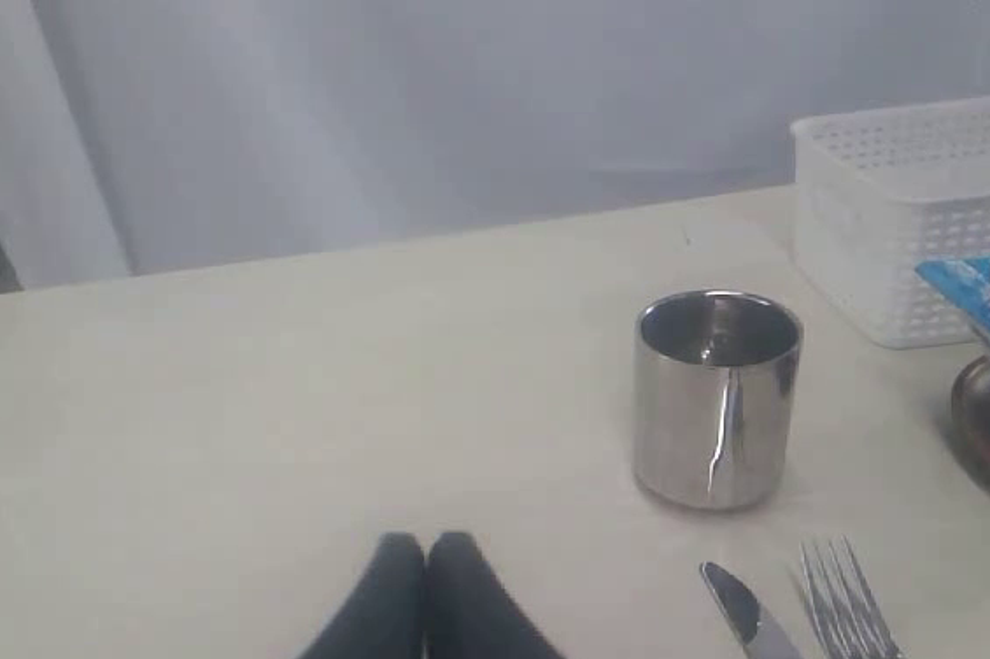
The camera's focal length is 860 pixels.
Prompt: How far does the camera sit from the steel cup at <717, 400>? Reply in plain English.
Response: The depth of the steel cup at <717, 400> is 13.3 in.

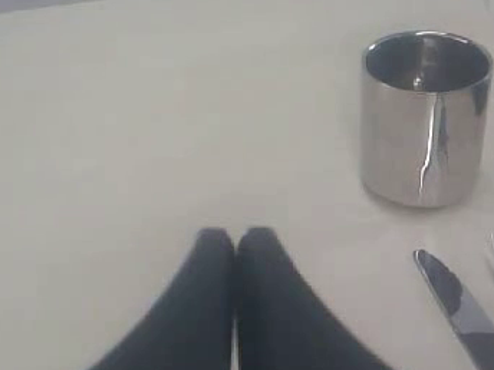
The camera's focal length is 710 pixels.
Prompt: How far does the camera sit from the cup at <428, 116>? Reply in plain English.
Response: The depth of the cup at <428, 116> is 13.5 in.

